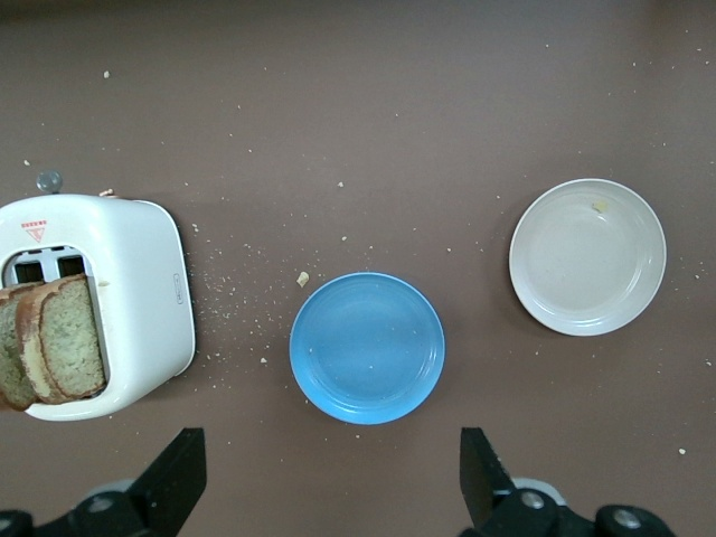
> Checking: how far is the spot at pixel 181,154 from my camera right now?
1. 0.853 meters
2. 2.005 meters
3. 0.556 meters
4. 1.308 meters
3
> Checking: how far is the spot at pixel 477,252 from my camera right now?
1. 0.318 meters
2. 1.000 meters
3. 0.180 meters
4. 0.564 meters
4
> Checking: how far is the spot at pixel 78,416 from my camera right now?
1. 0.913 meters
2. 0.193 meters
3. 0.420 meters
3
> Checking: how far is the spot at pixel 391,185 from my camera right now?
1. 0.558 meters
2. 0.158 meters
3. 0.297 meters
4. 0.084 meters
1
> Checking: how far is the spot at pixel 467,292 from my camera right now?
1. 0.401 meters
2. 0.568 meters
2
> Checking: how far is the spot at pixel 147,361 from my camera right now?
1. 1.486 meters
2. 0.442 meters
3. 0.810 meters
2
